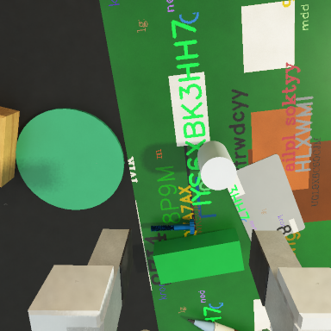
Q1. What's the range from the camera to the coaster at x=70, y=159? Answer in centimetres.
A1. 28.7 cm.

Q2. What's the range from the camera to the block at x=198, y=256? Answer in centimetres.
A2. 29.7 cm.

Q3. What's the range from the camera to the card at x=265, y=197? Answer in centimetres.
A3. 29.8 cm.

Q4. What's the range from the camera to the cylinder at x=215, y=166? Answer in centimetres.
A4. 24.2 cm.

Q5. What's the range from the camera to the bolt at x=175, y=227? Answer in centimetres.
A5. 30.2 cm.

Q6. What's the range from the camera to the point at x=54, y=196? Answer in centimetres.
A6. 30.1 cm.

